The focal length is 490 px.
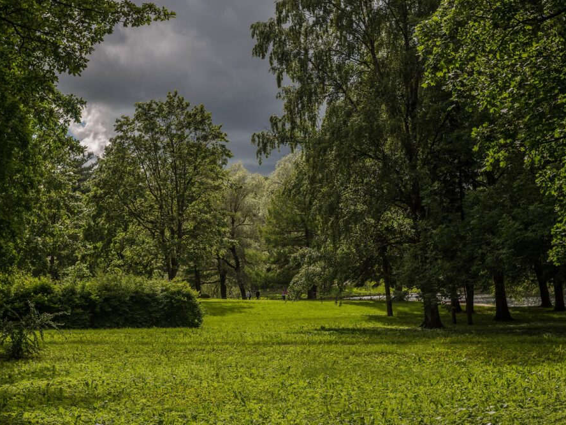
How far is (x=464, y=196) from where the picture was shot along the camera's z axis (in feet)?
76.9

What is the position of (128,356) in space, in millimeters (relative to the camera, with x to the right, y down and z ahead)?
(-4410, 4100, 13924)

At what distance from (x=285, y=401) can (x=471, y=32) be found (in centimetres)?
920

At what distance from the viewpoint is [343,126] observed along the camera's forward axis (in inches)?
817

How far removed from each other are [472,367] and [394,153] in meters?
11.7

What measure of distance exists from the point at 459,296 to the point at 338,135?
833cm

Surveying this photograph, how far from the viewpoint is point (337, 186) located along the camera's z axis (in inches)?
833

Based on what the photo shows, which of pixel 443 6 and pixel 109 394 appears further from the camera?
pixel 443 6

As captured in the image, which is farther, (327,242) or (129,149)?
(129,149)

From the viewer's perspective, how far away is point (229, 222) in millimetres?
51787

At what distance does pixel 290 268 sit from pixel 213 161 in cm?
1727

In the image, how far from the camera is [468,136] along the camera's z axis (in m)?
20.5

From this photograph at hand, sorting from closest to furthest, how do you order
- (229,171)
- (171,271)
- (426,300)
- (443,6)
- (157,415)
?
(157,415) → (443,6) → (426,300) → (171,271) → (229,171)

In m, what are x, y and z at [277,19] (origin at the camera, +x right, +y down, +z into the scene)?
(-0.26, -9.17, 23.43)

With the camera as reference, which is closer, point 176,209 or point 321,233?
point 321,233

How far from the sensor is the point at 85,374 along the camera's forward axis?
11223 mm

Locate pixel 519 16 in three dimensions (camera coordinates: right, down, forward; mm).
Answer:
(5240, -4342, 11083)

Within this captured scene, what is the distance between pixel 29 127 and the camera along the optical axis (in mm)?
12059

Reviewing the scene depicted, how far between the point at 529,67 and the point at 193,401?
9888 millimetres

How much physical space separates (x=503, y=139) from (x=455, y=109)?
12.3 metres

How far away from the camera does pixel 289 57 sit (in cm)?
2335

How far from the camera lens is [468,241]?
801 inches

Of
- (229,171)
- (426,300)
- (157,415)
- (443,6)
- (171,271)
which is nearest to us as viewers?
(157,415)
